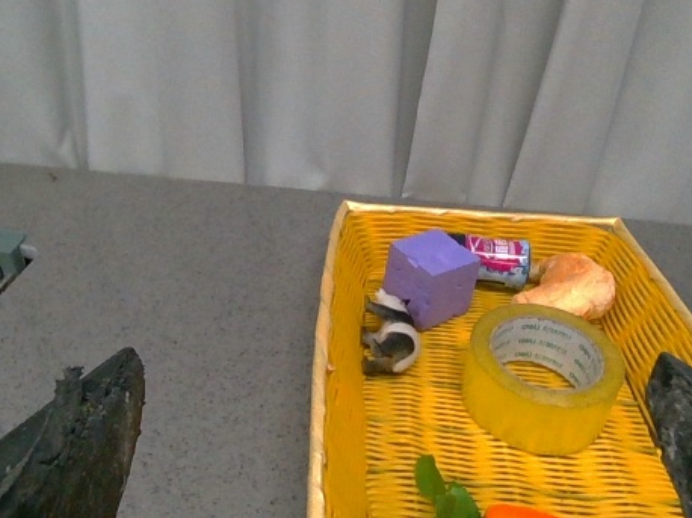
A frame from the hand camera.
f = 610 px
1. For a two-finger grasp, how wide is the tape at pixel (538,419), in cm?
10.1 cm
2. Compute the depth of the yellow tray at pixel (373,425) in camera coordinates. (Unit: cm)
43.8 cm
3. The tape at pixel (538,419) — depth, in cm?
40.9 cm
